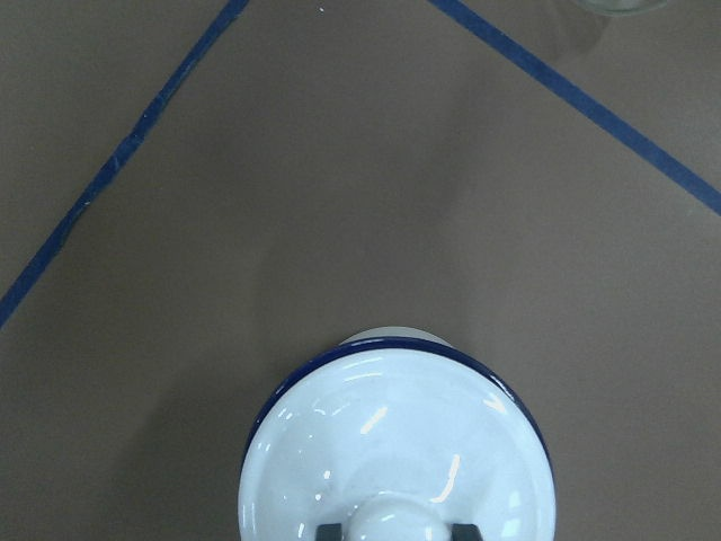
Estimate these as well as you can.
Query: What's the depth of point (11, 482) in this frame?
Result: Point (11, 482) appears at a camera distance of 0.288 m.
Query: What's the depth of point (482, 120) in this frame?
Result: Point (482, 120) appears at a camera distance of 0.280 m.
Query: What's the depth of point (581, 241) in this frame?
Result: Point (581, 241) appears at a camera distance of 0.277 m.
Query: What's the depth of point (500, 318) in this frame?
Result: Point (500, 318) appears at a camera distance of 0.278 m.
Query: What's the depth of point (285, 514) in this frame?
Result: Point (285, 514) appears at a camera distance of 0.175 m.
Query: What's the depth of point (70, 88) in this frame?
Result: Point (70, 88) appears at a camera distance of 0.291 m.
